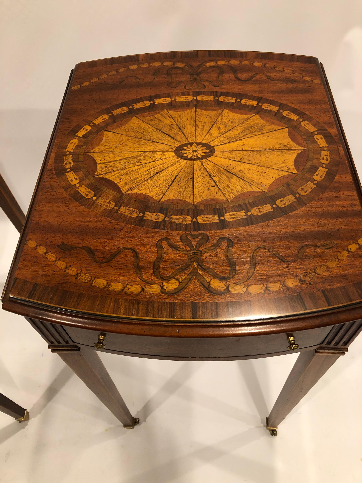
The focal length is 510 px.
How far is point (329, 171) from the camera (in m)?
0.866
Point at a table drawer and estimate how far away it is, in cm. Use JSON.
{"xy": [199, 344], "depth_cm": 77.1}
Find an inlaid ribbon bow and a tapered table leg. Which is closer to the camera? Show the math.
Inlaid ribbon bow: pixel (195, 76), depth ~ 106.5 cm
Tapered table leg: pixel (97, 381), depth ~ 93.4 cm
Comparison: 93.4 < 106.5
Answer: tapered table leg
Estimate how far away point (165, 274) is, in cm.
75.5
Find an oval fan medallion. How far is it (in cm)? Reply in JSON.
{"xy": [197, 161], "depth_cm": 90.6}
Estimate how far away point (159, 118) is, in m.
0.987
